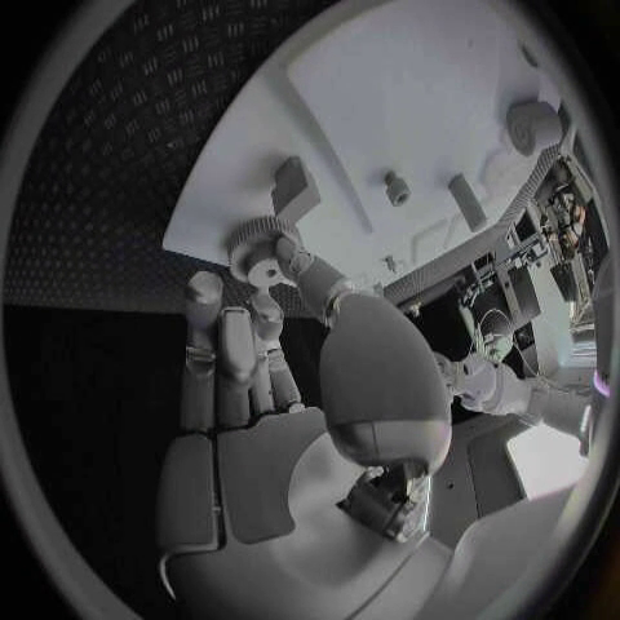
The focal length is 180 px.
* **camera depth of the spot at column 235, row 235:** 12 centimeters
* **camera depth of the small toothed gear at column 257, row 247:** 12 centimeters
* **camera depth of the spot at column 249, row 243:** 12 centimeters
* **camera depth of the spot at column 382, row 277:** 30 centimeters
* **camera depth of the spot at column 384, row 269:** 27 centimeters
